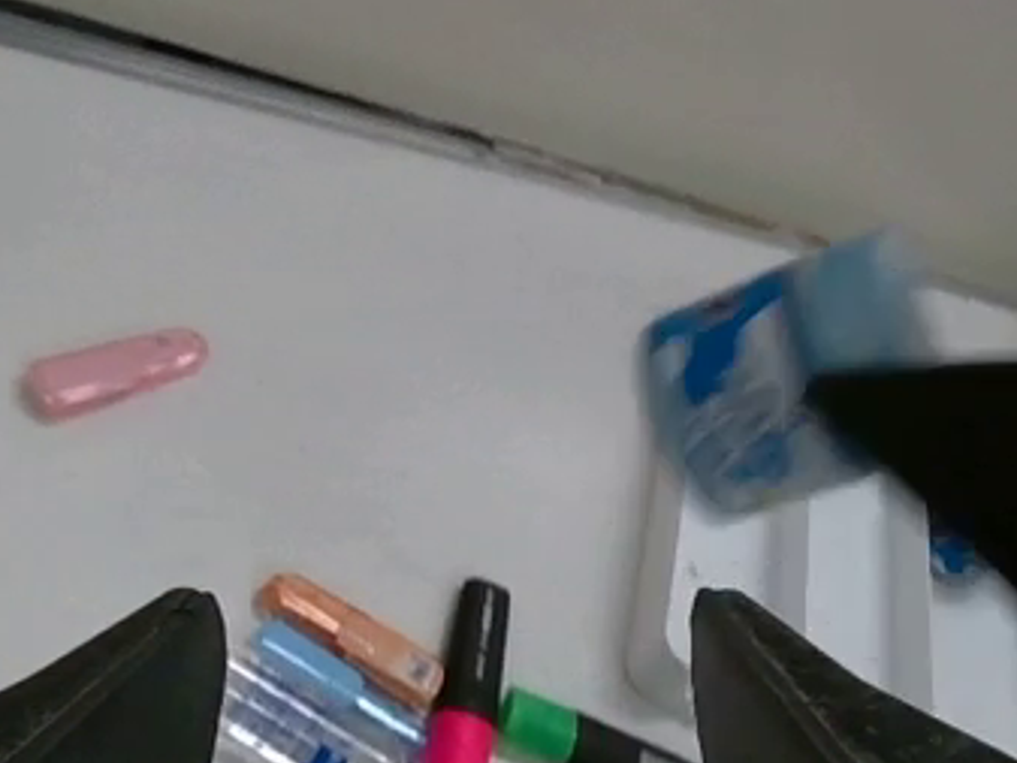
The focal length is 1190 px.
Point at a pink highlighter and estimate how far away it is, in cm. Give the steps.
Location: (64, 387)
Endpoints: (29, 394), (207, 350)
Span in the image = sqrt((207 - 29)^2 + (394 - 350)^2) = 183 px
Physical span: about 8.4 cm
Depth = focal length * physical span / span in the image = 1190 * 8.4 / 183 = 54.6 cm
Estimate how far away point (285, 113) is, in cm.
67.7
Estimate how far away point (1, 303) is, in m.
0.524
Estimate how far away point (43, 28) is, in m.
0.629
